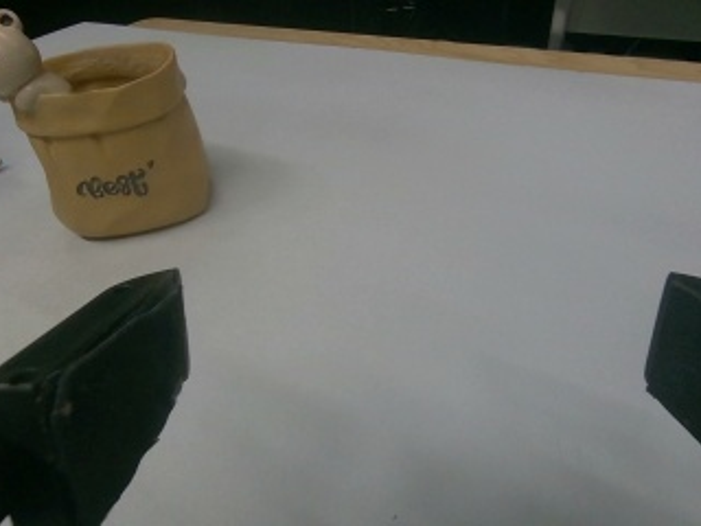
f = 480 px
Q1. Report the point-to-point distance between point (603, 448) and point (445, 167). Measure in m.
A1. About 0.173 metres.

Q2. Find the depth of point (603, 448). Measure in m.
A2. About 0.145 metres.

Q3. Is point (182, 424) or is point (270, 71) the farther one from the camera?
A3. Point (270, 71).

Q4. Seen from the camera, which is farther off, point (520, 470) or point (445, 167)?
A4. Point (445, 167).

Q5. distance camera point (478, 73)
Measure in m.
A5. About 0.371 metres.

